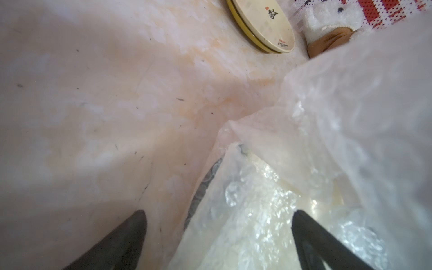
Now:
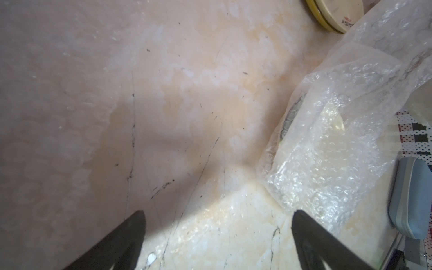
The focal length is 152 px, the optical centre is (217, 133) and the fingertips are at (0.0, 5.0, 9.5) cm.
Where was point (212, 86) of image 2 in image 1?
[133, 120]
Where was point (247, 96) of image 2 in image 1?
[186, 125]
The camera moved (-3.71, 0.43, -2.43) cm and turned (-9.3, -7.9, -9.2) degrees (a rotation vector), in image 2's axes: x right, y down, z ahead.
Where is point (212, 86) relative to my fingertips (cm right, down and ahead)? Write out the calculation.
Same point in image 1: (133, 120)
Lens distortion: small
With the camera's turn undone = (133, 120) rotated by (9.3, 7.9, 9.2) degrees = (161, 85)
Parallax in x = 161 − 212 = -51 px
Pixels from centre = 161 − 217 = -56 px
Depth = (focal length × move right − pixels from centre × move ahead) / parallax = (152 × (-3.71) − (-56) × (-2.43)) / (-51) = (-563.92 − 136.08) / (-51) = -700 / (-51) = 13.7 cm
Right of the camera ≈ -0.5 cm
Down from the camera ≈ -3.9 cm
From the fingertips = (right, down, depth) − fingertips = (-0.5, -3.9, 13.7) − (0.0, 5.0, 9.5) = (-0.5, -8.9, 4.2) cm
Between the fingers? no
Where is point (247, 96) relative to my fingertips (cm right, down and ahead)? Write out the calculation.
Same point in image 1: (186, 125)
Lens distortion: small
With the camera's turn undone = (186, 125) rotated by (9.3, 7.9, 9.2) degrees = (211, 97)
Parallax in x = 211 − 247 = -36 px
Pixels from centre = 211 − 217 = -6 px
Depth = (focal length × move right − pixels from centre × move ahead) / parallax = (152 × (-3.71) − (-6) × (-2.43)) / (-36) = (-563.92 − 14.58) / (-36) = -578.5 / (-36) = 16.1 cm
Right of the camera ≈ 3.2 cm
Down from the camera ≈ -3.6 cm
From the fingertips = (right, down, depth) − fingertips = (3.2, -3.6, 16.1) − (0.0, 5.0, 9.5) = (3.2, -8.6, 6.6) cm
Between the fingers? no
